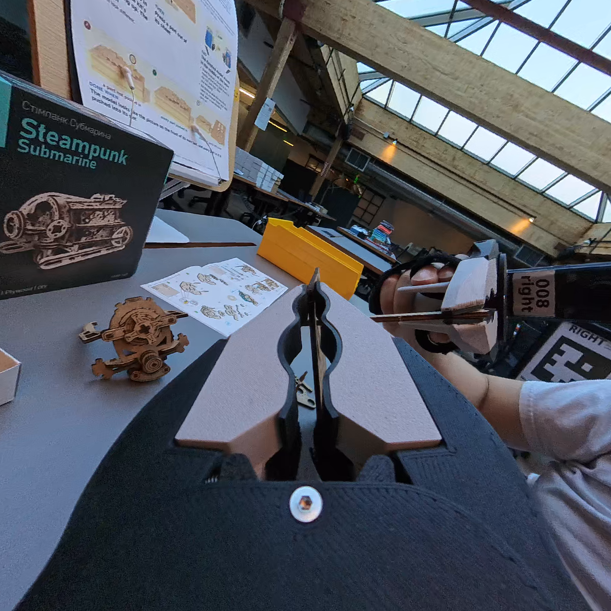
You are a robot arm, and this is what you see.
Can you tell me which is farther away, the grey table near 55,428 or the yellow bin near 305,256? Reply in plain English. Between the grey table near 55,428 and the yellow bin near 305,256, the object deeper in the scene is the yellow bin.
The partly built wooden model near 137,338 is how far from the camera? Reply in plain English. The depth of the partly built wooden model near 137,338 is 0.235 metres.
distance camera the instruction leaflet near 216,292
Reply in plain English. The instruction leaflet near 216,292 appears at a camera distance of 0.458 metres.
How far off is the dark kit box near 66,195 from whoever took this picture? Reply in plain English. Along the camera's viewing axis, the dark kit box near 66,195 is 0.248 metres out.
